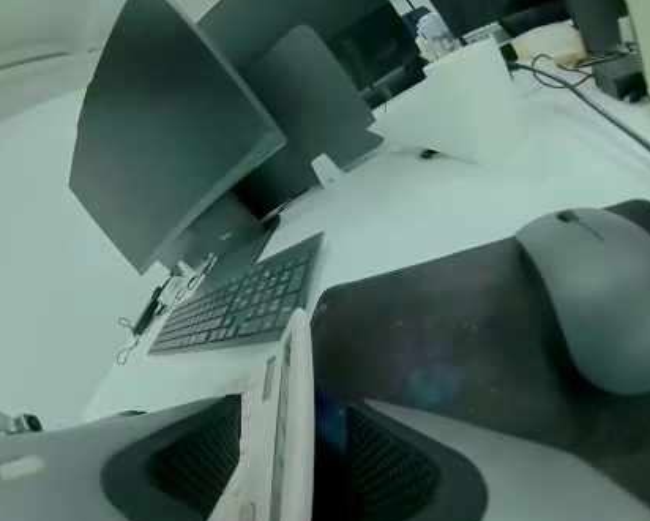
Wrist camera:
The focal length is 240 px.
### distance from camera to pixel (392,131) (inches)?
11.8 in

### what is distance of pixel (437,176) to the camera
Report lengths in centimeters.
24.4 cm

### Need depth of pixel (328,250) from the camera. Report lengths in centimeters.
26.3 cm

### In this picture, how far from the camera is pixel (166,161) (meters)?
0.304 m

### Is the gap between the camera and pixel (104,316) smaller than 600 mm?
nope

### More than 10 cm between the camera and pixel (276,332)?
yep

